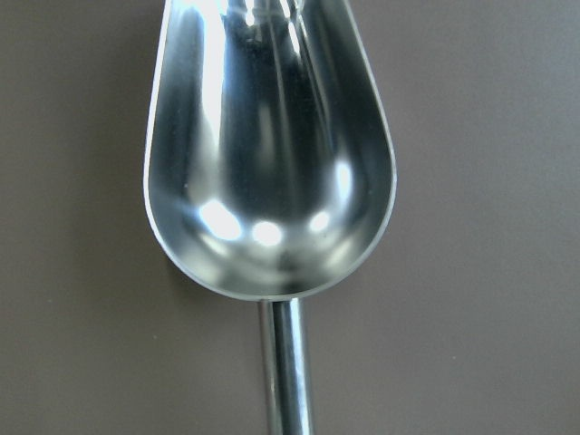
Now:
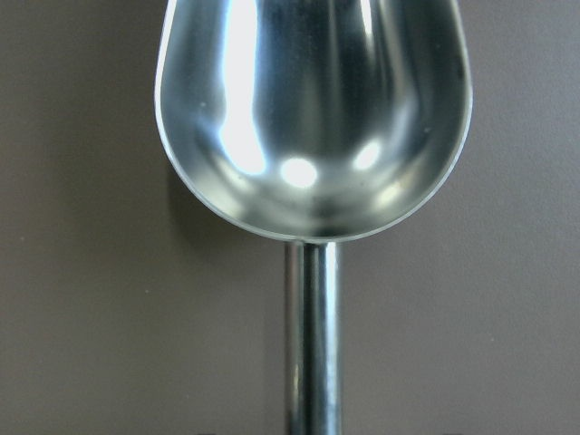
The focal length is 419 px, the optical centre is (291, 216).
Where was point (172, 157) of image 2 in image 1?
[163, 237]
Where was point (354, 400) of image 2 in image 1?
[338, 417]
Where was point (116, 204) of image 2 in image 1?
[124, 266]
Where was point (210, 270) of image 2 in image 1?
[206, 315]
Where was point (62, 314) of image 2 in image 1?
[87, 360]
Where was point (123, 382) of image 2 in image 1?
[142, 414]
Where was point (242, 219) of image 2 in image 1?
[219, 284]
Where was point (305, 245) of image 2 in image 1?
[272, 302]
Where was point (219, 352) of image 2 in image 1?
[220, 384]
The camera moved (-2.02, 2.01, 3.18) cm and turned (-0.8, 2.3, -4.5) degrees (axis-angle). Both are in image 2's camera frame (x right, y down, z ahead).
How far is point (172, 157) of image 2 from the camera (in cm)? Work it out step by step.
Match in image 1: (163, 237)
Lens distortion: small
Corrected for the turn = (163, 237) rotated by (0.8, -2.3, 4.5) degrees = (143, 220)
Parallax in y = 220 - 157 = 63 px
Pixels from centre = 220 - 216 = 4 px
Depth = (focal length · move down - pixels from centre · move ahead) / parallax = (419 · 2.01 - 4 · 3.18) / 63 = (842.19 - 12.72) / 63 = 829.47 / 63 = 13.2 cm
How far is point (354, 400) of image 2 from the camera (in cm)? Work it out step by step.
Match in image 1: (338, 417)
Lens distortion: small
Corrected for the turn = (338, 417) rotated by (0.8, -2.3, 4.5) degrees = (305, 412)
Parallax in x = 305 - 354 = -49 px
Pixels from centre = 305 - 291 = 14 px
Depth = (focal length · move right - pixels from centre · move ahead) / parallax = (419 · (-2.02) - 14 · 3.18) / (-49) = (-846.38 - 44.52) / (-49) = -890.9 / (-49) = 18.2 cm
